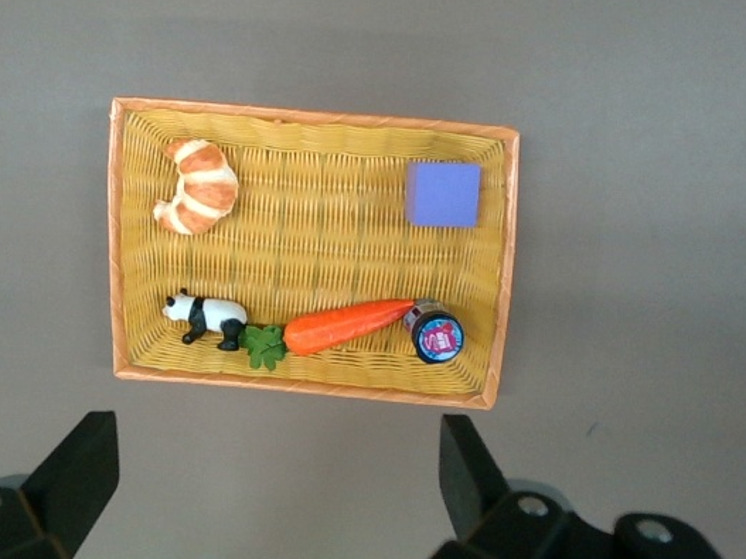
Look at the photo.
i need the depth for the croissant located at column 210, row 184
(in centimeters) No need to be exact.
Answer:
54 cm
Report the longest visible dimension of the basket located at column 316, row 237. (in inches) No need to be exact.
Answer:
16 in
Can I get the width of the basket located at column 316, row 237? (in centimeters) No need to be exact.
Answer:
28 cm
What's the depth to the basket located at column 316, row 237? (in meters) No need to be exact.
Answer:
0.60 m
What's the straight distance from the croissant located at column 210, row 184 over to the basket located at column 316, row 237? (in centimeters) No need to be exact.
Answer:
13 cm
